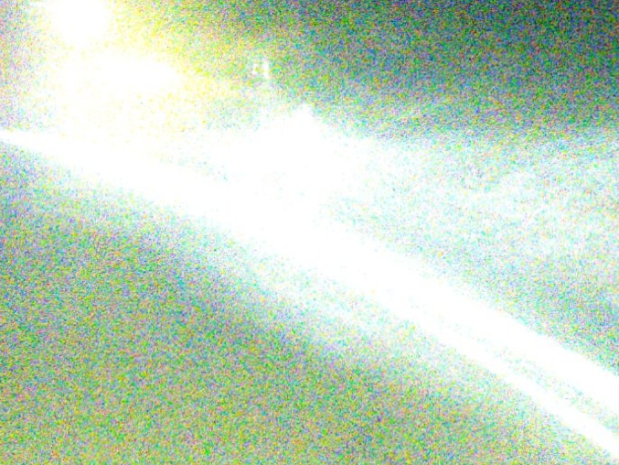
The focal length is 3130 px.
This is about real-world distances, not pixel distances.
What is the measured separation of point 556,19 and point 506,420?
25.4 m

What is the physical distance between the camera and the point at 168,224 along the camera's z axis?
5171cm

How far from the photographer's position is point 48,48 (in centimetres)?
5731

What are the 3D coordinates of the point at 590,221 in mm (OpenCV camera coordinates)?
(2461, -94, 27517)

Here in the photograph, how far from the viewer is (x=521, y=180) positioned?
1274 inches

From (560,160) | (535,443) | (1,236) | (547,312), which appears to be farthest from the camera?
(1,236)

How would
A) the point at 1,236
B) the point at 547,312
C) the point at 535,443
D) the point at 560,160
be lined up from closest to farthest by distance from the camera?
the point at 535,443 → the point at 547,312 → the point at 560,160 → the point at 1,236

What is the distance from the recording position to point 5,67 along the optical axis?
57266 millimetres

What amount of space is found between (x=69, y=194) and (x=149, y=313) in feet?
7.76

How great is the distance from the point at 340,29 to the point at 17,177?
584 cm

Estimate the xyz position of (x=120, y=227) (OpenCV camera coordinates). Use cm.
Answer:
(-313, -8, 5171)

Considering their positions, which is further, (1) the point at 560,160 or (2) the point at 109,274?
(2) the point at 109,274

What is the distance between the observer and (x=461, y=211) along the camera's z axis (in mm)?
31180

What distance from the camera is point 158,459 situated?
12.3m

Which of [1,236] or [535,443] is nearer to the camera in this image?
[535,443]

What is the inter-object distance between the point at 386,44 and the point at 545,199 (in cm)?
2181

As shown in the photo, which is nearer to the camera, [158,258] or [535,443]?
[535,443]

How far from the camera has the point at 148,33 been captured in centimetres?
5162

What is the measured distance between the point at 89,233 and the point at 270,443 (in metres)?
38.7

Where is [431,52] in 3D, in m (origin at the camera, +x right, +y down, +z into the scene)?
(1.72, -2.53, 44.31)

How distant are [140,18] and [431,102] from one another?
8.46 meters

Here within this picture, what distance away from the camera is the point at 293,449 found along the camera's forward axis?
12.7 metres

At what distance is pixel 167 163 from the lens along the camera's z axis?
51.8 metres
